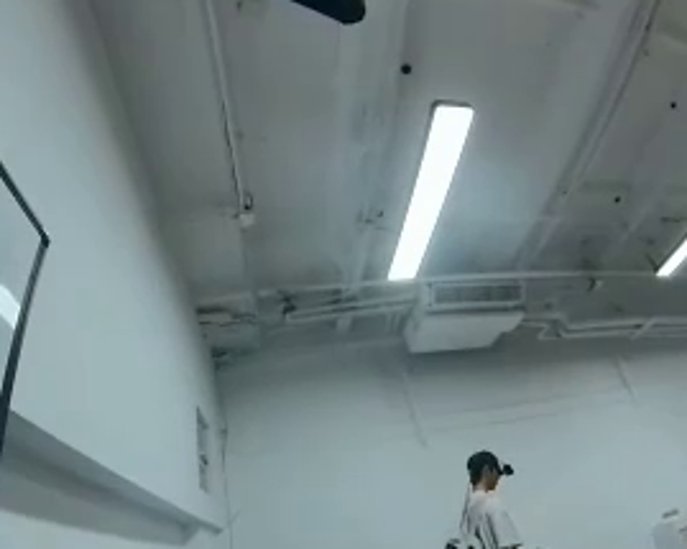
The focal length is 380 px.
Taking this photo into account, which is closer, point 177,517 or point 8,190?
point 8,190

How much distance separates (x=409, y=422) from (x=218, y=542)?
185.2 centimetres

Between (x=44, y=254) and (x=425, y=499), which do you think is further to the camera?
(x=425, y=499)

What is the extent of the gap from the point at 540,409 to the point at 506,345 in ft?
2.268

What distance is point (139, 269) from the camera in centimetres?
160.9

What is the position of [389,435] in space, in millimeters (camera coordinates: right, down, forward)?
(417, 1293, 3027)

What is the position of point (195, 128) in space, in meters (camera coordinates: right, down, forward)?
(-0.744, -0.809, 2.025)

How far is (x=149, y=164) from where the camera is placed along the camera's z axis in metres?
2.049

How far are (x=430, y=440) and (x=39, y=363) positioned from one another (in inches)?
118.53

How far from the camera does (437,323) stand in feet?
10.710

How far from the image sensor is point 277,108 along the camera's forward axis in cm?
220.1

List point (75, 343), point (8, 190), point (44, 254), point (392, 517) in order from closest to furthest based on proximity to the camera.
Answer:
point (8, 190) < point (44, 254) < point (75, 343) < point (392, 517)

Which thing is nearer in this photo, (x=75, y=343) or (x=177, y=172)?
(x=75, y=343)

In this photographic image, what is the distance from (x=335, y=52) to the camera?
2.081m

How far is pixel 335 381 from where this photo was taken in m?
3.283

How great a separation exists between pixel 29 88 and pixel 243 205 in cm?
134.4

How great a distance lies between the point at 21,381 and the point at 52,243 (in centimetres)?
42.1

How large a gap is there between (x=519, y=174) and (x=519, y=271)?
90.3 centimetres

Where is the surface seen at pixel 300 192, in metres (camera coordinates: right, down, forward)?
(-0.270, -0.534, 2.601)

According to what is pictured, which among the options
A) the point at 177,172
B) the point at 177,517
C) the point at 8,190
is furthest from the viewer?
the point at 177,172

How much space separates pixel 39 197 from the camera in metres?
0.830

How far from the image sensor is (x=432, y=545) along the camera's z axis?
2483mm

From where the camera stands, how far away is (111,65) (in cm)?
166.2
